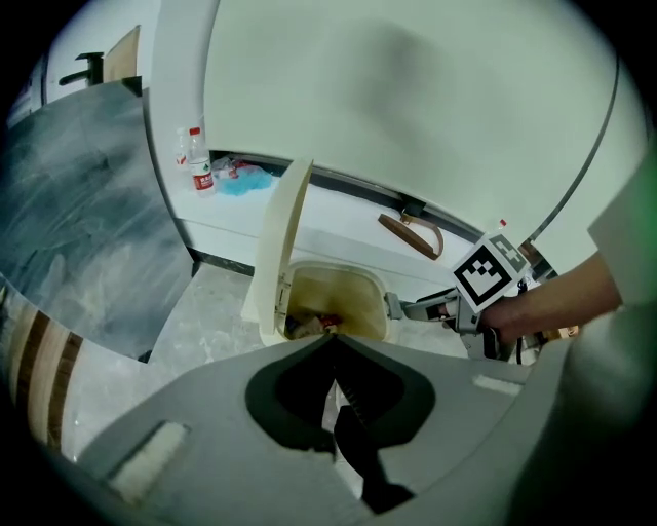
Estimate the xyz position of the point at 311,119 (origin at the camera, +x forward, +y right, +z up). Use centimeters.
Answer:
(37.7, -5.7, 43.1)

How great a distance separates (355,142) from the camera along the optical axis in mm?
417

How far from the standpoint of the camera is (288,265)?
314 mm

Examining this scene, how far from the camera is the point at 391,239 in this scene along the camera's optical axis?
48.8 centimetres

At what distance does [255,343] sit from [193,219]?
0.52m

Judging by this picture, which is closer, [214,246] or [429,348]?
[214,246]

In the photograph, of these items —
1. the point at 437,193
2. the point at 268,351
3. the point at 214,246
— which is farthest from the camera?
the point at 214,246

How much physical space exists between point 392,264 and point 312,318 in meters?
0.35

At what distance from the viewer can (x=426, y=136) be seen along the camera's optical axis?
0.36 metres

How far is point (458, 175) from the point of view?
0.42 metres

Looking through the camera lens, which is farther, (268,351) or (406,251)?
(406,251)

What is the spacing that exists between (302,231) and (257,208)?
16.4 centimetres

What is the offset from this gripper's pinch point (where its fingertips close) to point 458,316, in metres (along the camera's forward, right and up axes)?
(0.065, 0.173, -0.027)

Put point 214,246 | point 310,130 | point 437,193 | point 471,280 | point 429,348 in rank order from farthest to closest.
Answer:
1. point 429,348
2. point 214,246
3. point 437,193
4. point 310,130
5. point 471,280

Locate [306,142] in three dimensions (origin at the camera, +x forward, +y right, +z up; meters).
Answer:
(0.430, -0.077, 0.384)

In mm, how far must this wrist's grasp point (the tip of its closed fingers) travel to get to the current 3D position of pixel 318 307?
451

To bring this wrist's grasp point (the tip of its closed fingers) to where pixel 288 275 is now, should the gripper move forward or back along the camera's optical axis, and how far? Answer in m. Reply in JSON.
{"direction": "forward", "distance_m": 0.199}

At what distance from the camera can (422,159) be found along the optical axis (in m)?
0.42

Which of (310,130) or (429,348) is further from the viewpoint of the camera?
(429,348)

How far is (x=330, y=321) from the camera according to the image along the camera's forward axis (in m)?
0.55

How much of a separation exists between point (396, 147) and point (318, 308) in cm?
61.0

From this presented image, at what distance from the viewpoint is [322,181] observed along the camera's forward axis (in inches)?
24.03

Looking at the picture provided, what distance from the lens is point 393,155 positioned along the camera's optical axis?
1.405ft

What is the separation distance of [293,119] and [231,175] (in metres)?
0.31

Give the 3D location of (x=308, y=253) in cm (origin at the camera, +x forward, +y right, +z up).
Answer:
(50.5, -7.2, 2.3)

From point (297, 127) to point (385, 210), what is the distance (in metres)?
0.46

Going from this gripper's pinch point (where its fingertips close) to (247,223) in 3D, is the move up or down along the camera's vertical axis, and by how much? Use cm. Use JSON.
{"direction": "up", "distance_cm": 17.0}
